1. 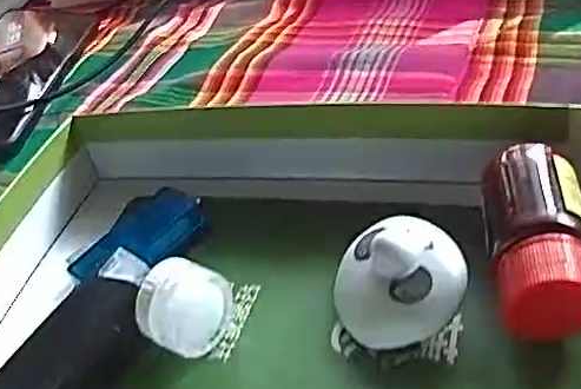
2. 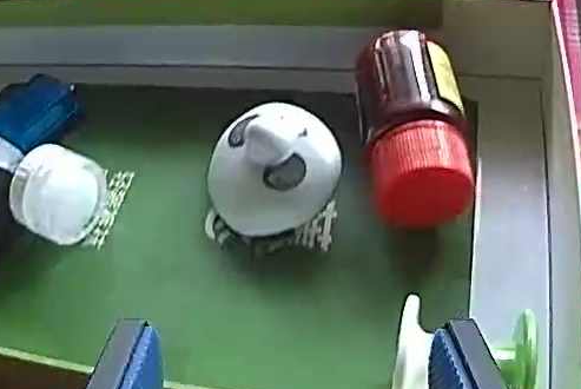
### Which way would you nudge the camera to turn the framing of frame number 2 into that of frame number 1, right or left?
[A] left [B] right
A

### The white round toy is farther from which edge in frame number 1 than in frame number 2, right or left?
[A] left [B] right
A

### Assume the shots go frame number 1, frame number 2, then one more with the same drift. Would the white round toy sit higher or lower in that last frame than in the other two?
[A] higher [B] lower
A

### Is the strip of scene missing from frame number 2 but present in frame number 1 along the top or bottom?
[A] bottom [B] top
B

